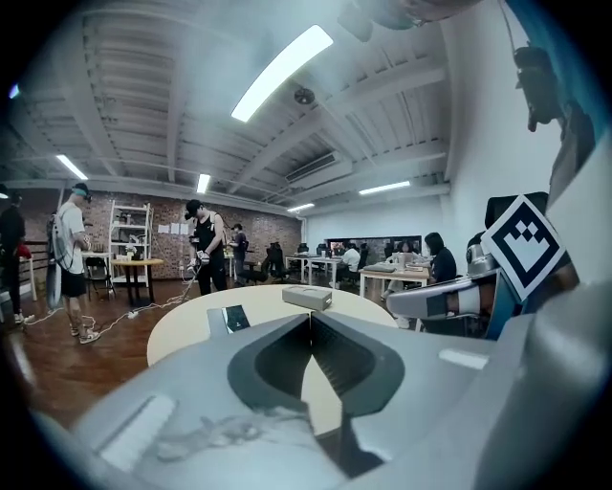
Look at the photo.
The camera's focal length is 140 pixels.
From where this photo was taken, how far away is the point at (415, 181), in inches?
Somewhere near 127.4 in.

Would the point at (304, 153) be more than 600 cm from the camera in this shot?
No.

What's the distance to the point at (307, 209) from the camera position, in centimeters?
Depth: 543.4 cm.

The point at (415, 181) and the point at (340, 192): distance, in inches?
89.1 in or so.

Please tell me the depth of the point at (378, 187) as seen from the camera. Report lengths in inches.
The camera is 118.7 in from the point at (378, 187).

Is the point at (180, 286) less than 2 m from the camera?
No.

